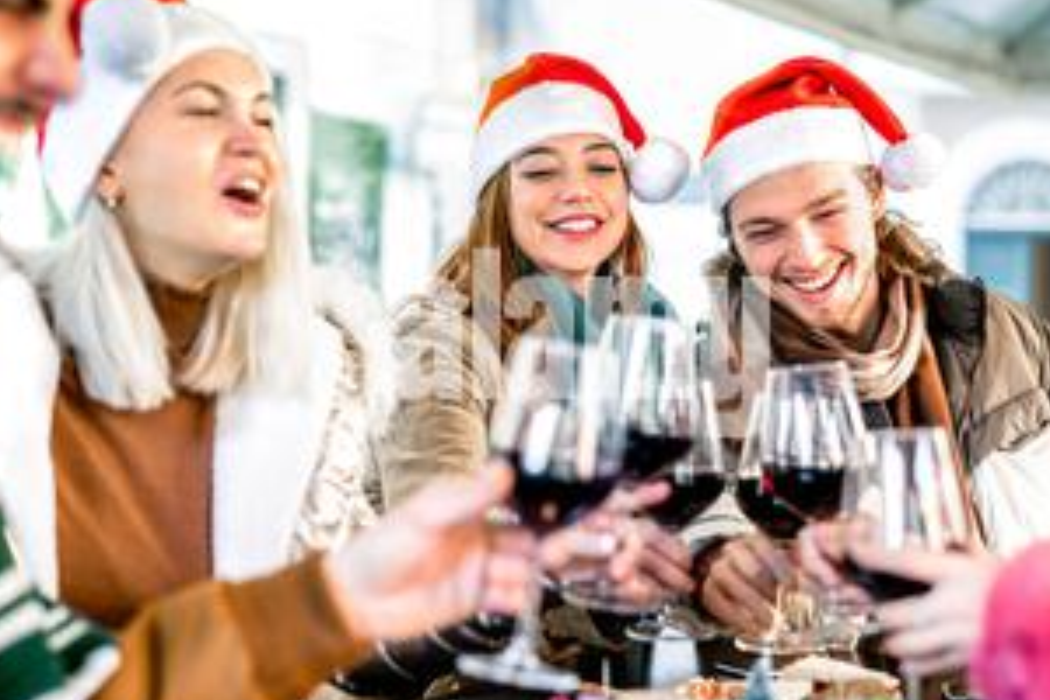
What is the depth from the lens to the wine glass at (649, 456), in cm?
121.1
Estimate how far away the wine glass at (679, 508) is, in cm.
127.8
